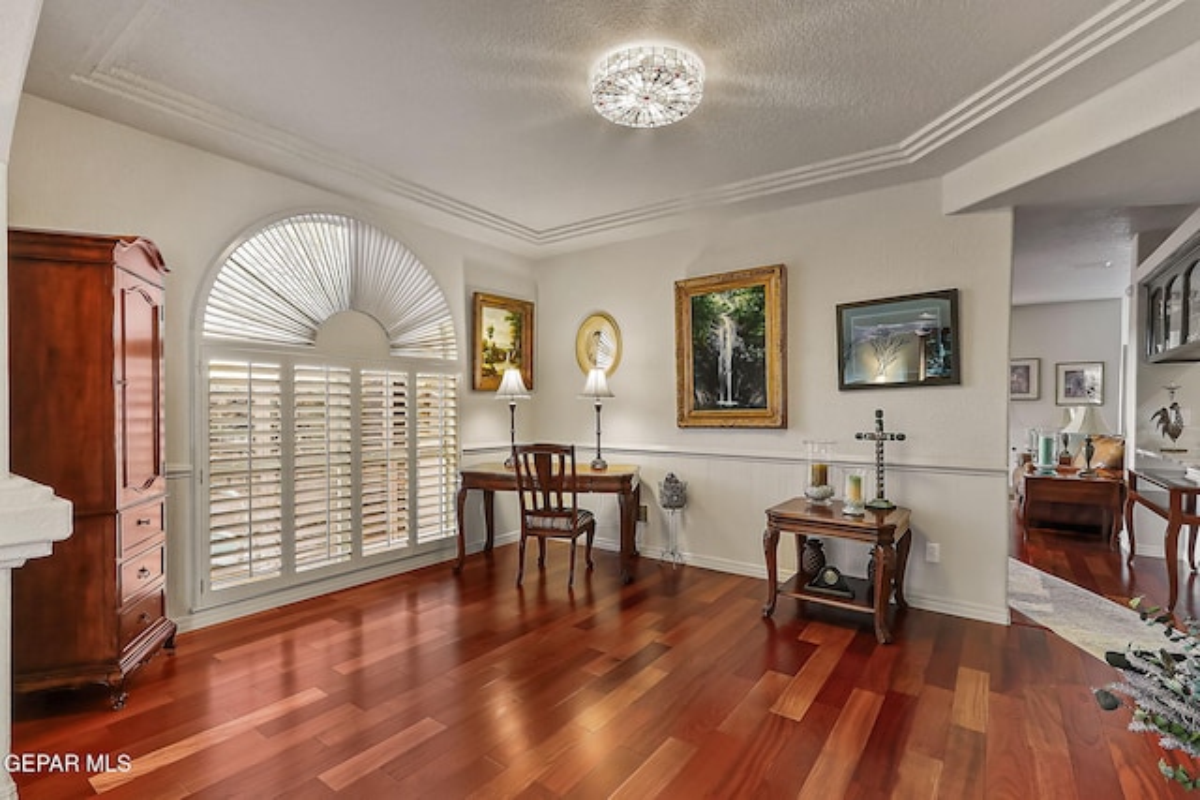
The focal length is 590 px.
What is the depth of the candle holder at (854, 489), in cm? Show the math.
Edge pixels: (855, 468), (853, 516)
Physical span: about 26.9 cm
Span in pixels = sqrt((855 - 853)^2 + (516 - 468)^2) = 48 px
Distance = focal length * physical span / span in pixels = 590 * 26.9 / 48 = 330.6 cm
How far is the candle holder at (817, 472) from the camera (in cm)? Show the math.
Edge pixels: (821, 441), (818, 504)
Physical span: about 38.4 cm
Span in pixels = sqrt((821 - 818)^2 + (504 - 441)^2) = 63 px
Distance = focal length * physical span / span in pixels = 590 * 38.4 / 63 = 359.6 cm
